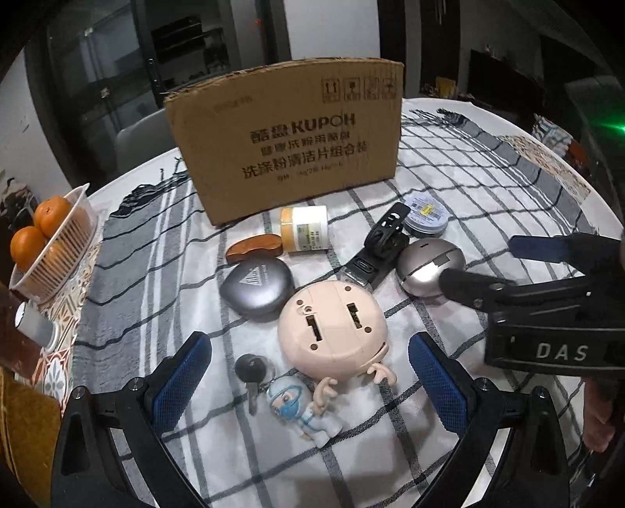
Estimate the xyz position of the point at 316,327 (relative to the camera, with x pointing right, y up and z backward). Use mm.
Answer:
(4, -36, -139)

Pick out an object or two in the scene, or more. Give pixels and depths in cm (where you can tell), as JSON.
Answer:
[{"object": "black clip", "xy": [381, 242], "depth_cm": 16.9}, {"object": "white jar", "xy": [305, 228], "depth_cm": 19.4}, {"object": "key", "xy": [297, 406], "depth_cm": 12.0}, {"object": "cardboard box", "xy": [285, 136], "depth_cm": 19.7}, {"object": "grey rounded case", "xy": [256, 285], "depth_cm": 17.3}, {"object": "small white cylinder", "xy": [35, 324]}]

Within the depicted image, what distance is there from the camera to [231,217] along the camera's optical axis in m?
0.250

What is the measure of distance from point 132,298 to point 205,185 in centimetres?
14.5

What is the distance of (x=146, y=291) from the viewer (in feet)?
0.688

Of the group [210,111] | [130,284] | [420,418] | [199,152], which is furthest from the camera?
[130,284]

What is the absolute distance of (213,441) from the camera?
0.407 ft

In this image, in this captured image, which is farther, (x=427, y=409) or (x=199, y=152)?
(x=199, y=152)

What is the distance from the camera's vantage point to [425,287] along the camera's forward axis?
0.540 feet

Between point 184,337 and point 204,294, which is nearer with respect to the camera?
point 184,337

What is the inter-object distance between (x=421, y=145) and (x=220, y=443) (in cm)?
47.3

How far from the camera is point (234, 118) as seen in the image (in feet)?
0.556

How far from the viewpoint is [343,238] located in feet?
0.741

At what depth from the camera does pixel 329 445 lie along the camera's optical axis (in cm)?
12.1

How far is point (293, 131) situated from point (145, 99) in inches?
78.68

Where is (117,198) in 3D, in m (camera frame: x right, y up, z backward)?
(-0.407, 0.142, -0.373)

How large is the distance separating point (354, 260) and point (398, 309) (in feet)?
0.169

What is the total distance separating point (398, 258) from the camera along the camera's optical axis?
0.185 m
